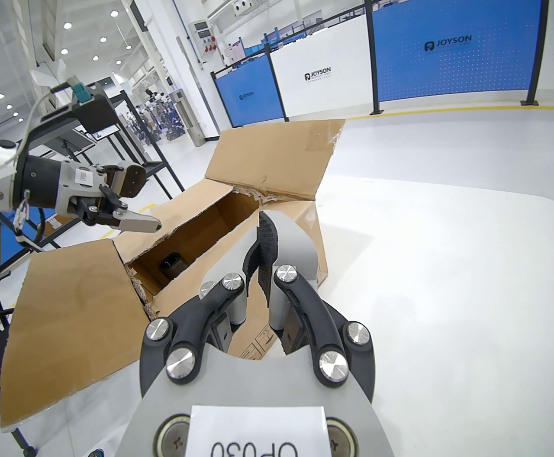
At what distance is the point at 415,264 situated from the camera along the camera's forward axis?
0.32 meters

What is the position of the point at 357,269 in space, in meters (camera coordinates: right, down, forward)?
(0.167, 0.077, 0.354)

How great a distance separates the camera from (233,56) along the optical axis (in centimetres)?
363.7

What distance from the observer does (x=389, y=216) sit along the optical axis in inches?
16.48

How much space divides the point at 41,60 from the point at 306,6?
5296mm

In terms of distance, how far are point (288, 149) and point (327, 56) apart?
3.00 metres

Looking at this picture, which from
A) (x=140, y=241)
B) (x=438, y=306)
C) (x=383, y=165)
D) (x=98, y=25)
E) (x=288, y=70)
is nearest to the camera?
(x=438, y=306)

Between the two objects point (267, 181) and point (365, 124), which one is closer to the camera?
point (267, 181)

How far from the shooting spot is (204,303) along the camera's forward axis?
7.7cm

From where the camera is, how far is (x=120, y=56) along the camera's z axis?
4.42 m

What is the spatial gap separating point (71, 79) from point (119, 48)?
20.886ft

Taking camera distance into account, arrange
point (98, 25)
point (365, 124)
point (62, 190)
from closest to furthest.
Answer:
point (62, 190) < point (365, 124) < point (98, 25)

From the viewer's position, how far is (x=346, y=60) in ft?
7.67

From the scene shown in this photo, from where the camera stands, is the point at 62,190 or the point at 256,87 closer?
the point at 62,190

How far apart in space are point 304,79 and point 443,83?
5.479ft

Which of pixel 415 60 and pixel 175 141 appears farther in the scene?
pixel 175 141

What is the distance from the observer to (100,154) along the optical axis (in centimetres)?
351.6

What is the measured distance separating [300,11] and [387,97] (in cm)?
222.2

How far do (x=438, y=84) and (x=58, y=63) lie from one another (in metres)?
6.73

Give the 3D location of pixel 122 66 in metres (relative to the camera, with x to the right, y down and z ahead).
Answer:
(-3.127, -3.650, 4.529)

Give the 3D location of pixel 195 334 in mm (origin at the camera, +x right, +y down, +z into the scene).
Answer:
(-21, 35, 66)

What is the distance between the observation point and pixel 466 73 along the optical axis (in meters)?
1.73

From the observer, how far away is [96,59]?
4.25m
